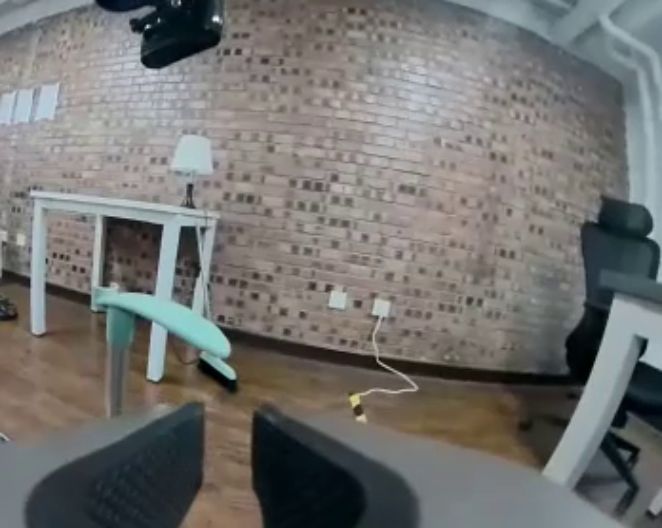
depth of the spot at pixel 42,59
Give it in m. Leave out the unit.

1.115

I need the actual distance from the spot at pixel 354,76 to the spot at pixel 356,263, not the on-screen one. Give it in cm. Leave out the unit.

102.6

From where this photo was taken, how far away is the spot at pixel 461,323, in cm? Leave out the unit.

171.6

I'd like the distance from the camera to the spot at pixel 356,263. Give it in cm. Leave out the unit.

159.3

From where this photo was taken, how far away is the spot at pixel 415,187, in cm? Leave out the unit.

159.3

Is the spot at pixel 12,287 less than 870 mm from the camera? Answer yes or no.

No

